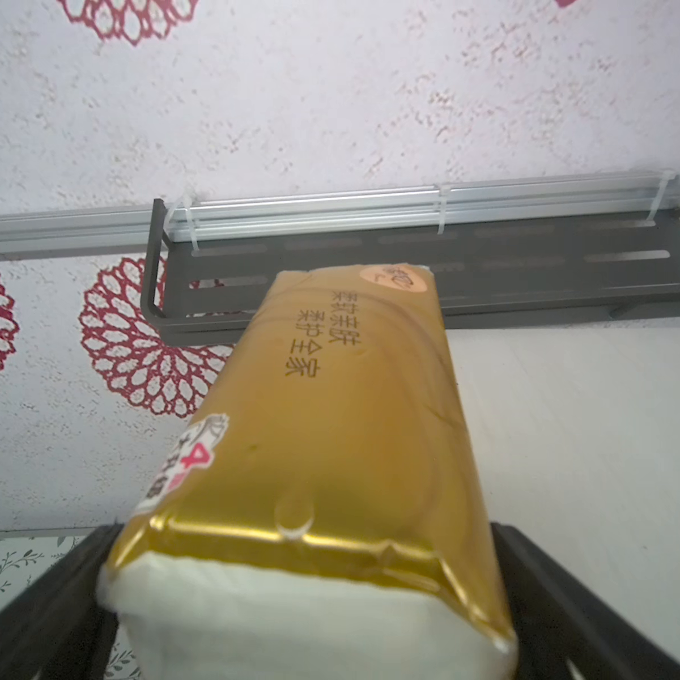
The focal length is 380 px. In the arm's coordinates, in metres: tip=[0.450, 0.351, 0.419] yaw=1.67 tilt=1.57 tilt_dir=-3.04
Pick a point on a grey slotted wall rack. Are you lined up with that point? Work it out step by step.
Grey slotted wall rack: at (472, 265)
Going straight down, the gripper lands at: (327, 661)
Gap right in the picture: about 0.145 m
Gap up in the picture: about 0.275 m
Picture right, in the arm's axes = (cos(yaw), sin(yaw)) = (cos(1.67), sin(1.67)) = (-0.099, 0.995)
Picture up, in the arm's axes = (-sin(yaw), cos(yaw)) = (-0.995, -0.099)
Move = gap right * picture right + gap up * picture up = 0.145 * (-0.099, 0.995) + 0.275 * (-0.995, -0.099) = (-0.288, 0.117) m
Target = tip + move = (0.450, 0.351) + (-0.288, 0.117) = (0.162, 0.468) m
Length of the move = sqrt((-0.288)^2 + 0.117^2) = 0.311 m
Lined up (within 0.02 m)? 0.311 >= 0.02, so no
